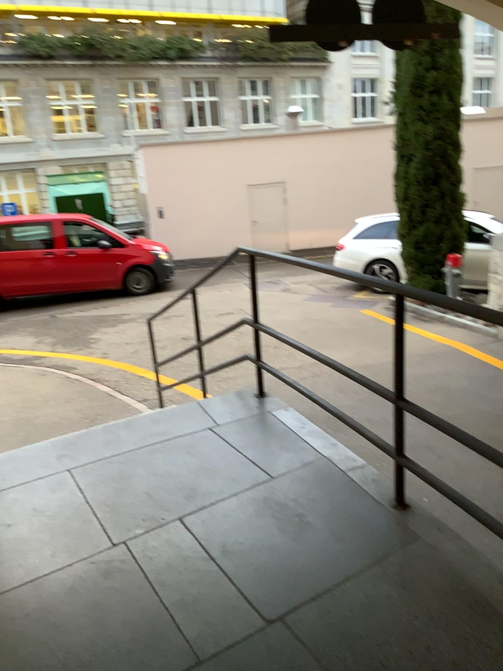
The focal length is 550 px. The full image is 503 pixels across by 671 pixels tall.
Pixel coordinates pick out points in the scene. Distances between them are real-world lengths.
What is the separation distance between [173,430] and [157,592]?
125 centimetres

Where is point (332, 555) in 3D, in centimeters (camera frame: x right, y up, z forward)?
(30, -83, 203)

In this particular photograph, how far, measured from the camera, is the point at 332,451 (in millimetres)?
2748

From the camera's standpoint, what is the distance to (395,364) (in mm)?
2139

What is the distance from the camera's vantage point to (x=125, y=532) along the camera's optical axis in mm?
2260

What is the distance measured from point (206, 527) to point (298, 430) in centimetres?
89

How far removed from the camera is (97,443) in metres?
3.03

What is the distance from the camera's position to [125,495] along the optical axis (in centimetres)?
252

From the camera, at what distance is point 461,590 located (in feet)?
6.00

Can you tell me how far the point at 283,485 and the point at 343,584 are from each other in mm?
668

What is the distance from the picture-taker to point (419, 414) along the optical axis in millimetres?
2096

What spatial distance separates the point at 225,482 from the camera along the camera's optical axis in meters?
2.57

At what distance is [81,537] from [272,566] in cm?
80

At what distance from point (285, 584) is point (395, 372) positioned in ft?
2.84

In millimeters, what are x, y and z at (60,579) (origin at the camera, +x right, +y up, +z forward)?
(-692, -914, 2020)

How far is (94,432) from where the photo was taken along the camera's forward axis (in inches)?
123

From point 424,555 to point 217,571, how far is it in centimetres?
75

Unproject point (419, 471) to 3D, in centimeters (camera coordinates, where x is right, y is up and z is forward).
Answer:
(64, -55, 211)
